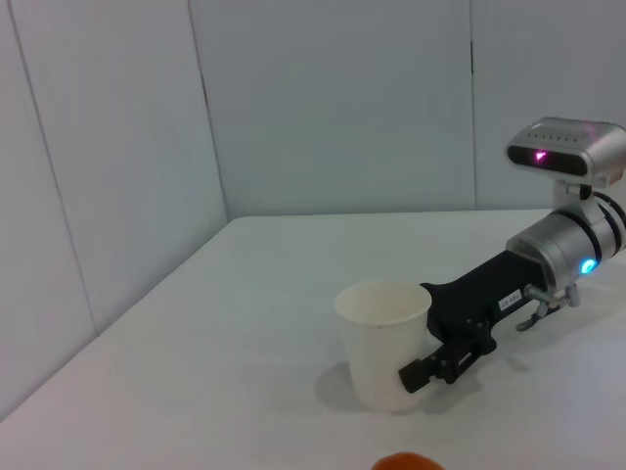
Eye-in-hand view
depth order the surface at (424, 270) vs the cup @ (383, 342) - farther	The surface at (424, 270).
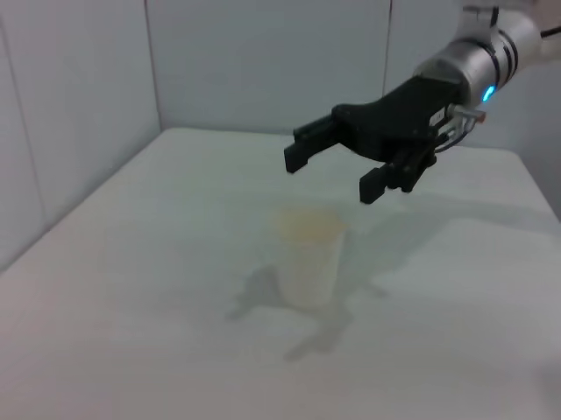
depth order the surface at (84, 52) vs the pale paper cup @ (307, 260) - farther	The surface at (84, 52).
